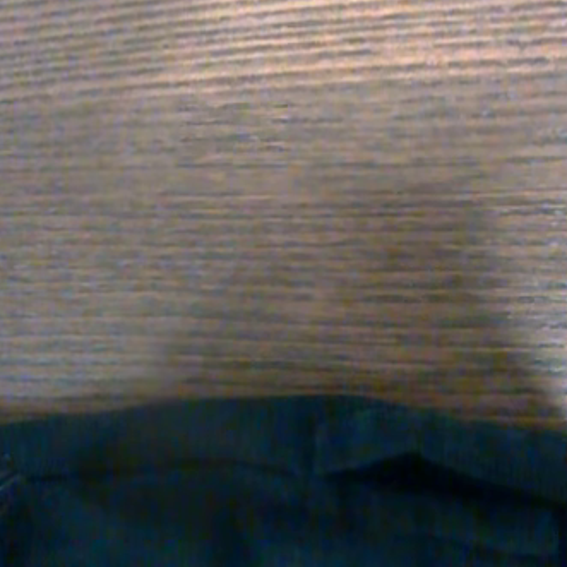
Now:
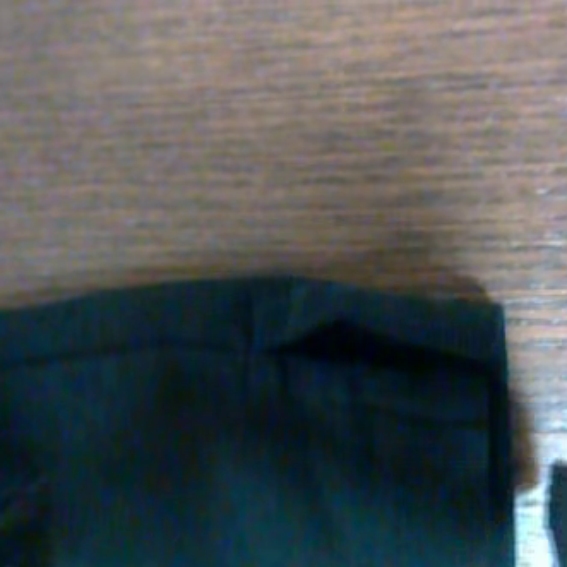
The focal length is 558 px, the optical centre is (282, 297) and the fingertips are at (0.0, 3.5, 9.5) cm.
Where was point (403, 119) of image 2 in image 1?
[467, 240]
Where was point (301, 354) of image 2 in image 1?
[361, 481]
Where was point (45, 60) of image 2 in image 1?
[109, 169]
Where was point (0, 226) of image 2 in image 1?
[56, 329]
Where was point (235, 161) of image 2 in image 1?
[297, 275]
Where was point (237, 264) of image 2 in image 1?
[294, 378]
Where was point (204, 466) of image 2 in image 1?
out of view
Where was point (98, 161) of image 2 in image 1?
[157, 269]
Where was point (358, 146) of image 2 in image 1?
[422, 265]
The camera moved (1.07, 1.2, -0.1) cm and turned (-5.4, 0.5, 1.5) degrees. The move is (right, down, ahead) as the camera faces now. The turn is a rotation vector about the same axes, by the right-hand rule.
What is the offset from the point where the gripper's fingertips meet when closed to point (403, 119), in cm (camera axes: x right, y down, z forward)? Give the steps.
In image 1: (467, 240)
Lens distortion: small
Corrected for the turn = (467, 240) rotated by (5.4, -0.5, -1.5) degrees = (462, 182)
Parallax in y = 182 - 119 = 63 px
Pixels from centre = 182 - 297 = -115 px
Depth = (focal length * move down - pixels from centre * move ahead) / parallax = (558 * 1.2 - (-115) * (-0.1)) / 63 = (669.6 - 11.5) / 63 = 658.1 / 63 = 10.4 cm
Right of the camera = (x - centre x) * depth / focal length = (403 - 282) * 10.4 / 558 = 2.3 cm
Down from the camera = (y - centre y) * depth / focal length = (119 - 297) * 10.4 / 558 = -3.3 cm
Offset = (right, down, depth) - fingertips = (2.3, -3.3, 10.4) - (0.0, 3.5, 9.5) = (2.3, -6.8, 0.9) cm
Between the fingers? no
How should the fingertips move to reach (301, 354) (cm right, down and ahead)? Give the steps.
In image 1: (361, 481)
Lens distortion: small
Corrected for the turn = (361, 481) rotated by (5.4, -0.5, -1.5) degrees = (358, 422)
Parallax in y = 422 - 354 = 68 px
Pixels from centre = 422 - 297 = 125 px
Depth = (focal length * move down - pixels from centre * move ahead) / parallax = (558 * 1.2 - 125 * (-0.1)) / 68 = (669.6 - (-12.5)) / 68 = 682.1 / 68 = 10.0 cm
Right of the camera = (x - centre x) * depth / focal length = (301 - 282) * 10.0 / 558 = 0.3 cm
Down from the camera = (y - centre y) * depth / focal length = (354 - 297) * 10.0 / 558 = 1.0 cm
Offset = (right, down, depth) - fingertips = (0.3, 1.0, 10.0) - (0.0, 3.5, 9.5) = (0.3, -2.5, 0.5) cm
Between the fingers? no
